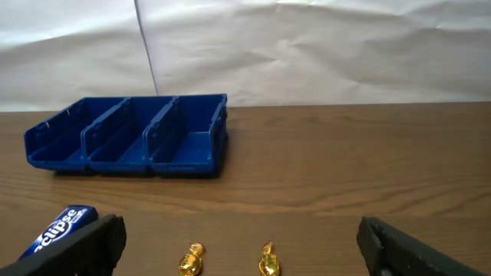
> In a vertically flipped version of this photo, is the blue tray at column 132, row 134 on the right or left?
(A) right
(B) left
B
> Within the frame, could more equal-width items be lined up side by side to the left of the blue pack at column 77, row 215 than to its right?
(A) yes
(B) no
B
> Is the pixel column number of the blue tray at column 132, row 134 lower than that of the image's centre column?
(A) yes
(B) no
A
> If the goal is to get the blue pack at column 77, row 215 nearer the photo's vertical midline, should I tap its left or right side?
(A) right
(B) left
B
